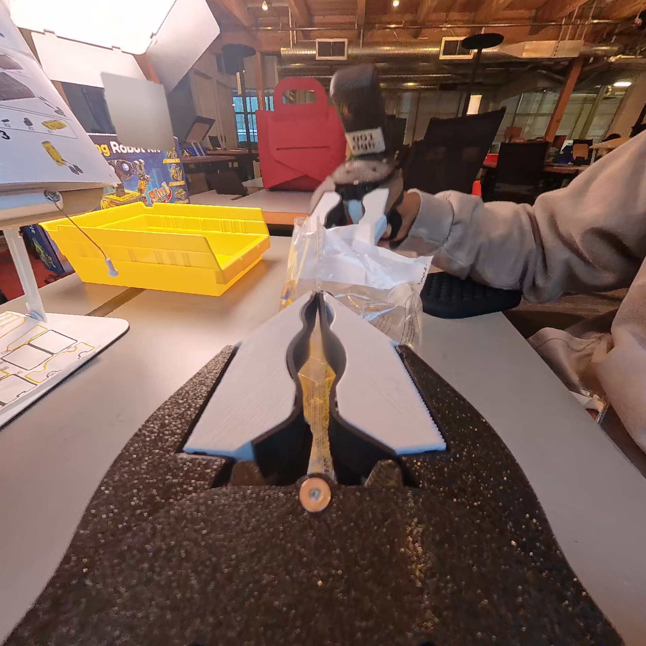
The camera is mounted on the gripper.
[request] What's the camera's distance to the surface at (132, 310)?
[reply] 0.403 m.
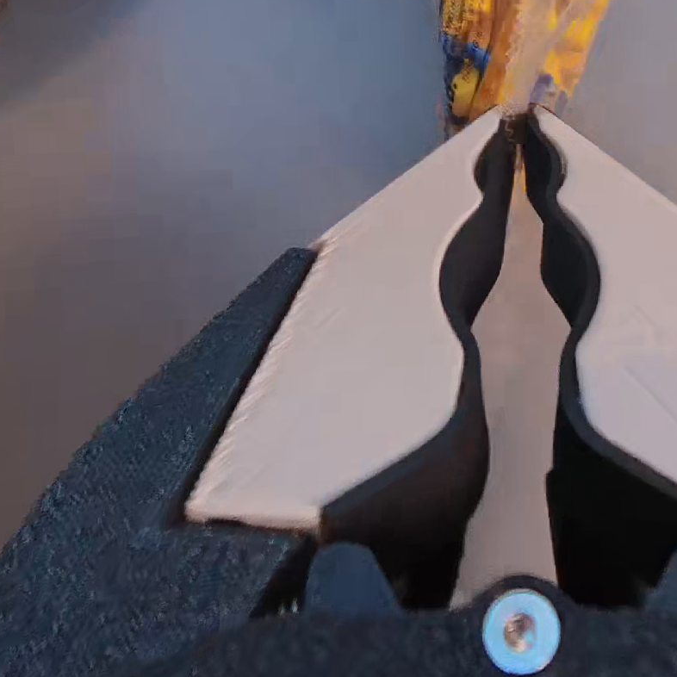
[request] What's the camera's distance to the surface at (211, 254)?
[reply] 0.248 m.
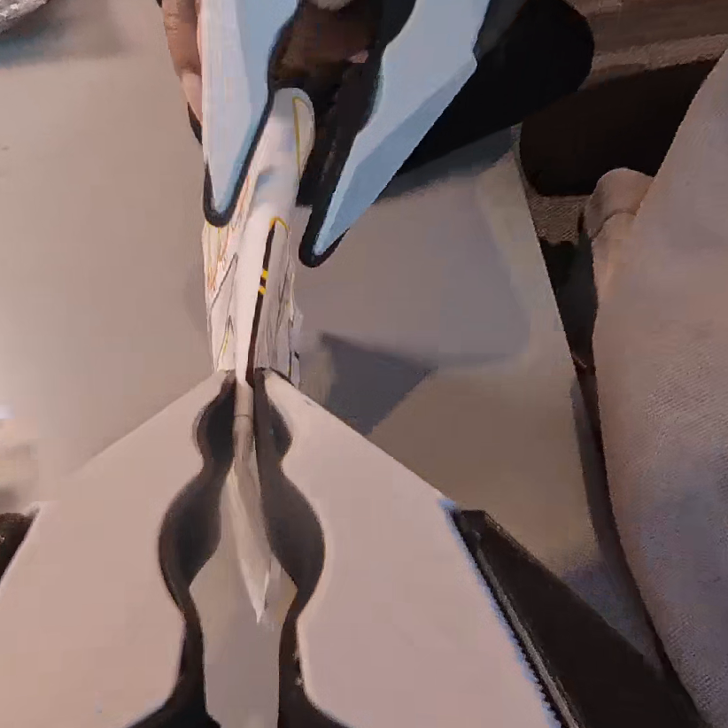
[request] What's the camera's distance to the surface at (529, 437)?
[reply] 0.247 m.
